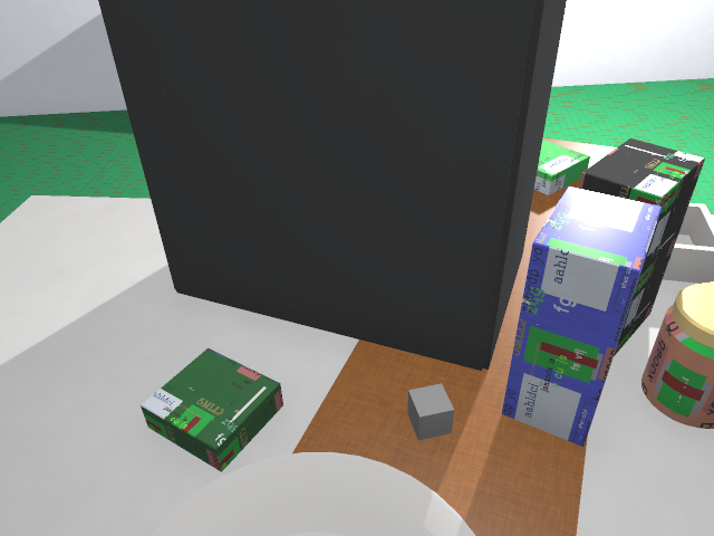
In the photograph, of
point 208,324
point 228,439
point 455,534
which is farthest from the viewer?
point 208,324

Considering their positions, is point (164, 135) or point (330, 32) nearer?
point (330, 32)

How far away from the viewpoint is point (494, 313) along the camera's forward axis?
48.1 cm

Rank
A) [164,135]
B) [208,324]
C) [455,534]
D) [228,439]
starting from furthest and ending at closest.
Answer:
[208,324] > [164,135] > [228,439] > [455,534]

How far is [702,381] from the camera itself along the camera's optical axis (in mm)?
433

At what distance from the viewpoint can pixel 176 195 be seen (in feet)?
1.77

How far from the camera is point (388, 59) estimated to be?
1.283ft

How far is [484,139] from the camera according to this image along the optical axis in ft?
1.30

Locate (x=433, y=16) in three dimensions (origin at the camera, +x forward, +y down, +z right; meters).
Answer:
(0.365, -0.157, 0.048)

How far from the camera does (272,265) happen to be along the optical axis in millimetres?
542

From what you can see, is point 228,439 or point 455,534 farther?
point 228,439

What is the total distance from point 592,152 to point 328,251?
54.8 centimetres

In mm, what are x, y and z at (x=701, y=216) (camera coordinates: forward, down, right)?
(653, -58, 386)

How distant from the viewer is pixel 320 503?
1.341 ft

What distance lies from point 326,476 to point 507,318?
251mm

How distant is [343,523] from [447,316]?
0.612 ft

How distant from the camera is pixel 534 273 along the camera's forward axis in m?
0.39

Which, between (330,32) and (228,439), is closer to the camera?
(330,32)

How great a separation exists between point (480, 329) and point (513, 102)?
0.646 ft

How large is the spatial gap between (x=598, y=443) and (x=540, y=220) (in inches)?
13.03

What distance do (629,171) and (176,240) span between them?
0.41m

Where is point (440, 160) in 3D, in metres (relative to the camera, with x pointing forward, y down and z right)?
(0.418, -0.077, 0.060)

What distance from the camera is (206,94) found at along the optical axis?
1.517 feet
